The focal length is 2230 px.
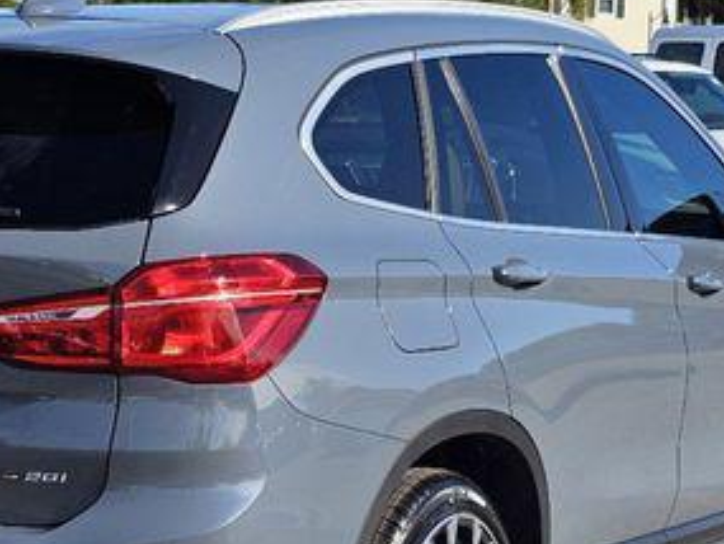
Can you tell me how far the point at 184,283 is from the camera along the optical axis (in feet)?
13.6

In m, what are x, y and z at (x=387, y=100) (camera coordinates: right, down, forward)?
(0.05, -0.37, 4.88)

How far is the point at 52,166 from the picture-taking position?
14.2 ft

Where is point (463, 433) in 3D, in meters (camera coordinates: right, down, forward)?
(0.21, 0.34, 4.71)

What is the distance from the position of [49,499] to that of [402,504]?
802mm

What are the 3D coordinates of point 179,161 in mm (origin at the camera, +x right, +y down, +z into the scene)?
(-350, -211, 4269)

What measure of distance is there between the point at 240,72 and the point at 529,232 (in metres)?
0.99

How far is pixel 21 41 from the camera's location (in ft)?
14.6

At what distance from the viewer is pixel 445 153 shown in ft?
16.4

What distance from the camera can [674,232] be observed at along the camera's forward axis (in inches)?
232

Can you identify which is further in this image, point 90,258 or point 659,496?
point 659,496

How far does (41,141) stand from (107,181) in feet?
0.62

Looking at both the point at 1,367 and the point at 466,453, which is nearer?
the point at 1,367

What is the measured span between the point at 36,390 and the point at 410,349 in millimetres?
816

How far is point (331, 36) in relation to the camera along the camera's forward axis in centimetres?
479

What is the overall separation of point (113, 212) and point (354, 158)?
66cm

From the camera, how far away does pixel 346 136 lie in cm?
468

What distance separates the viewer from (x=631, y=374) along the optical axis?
544cm

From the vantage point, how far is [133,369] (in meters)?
4.11

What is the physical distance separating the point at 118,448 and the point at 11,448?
0.21m
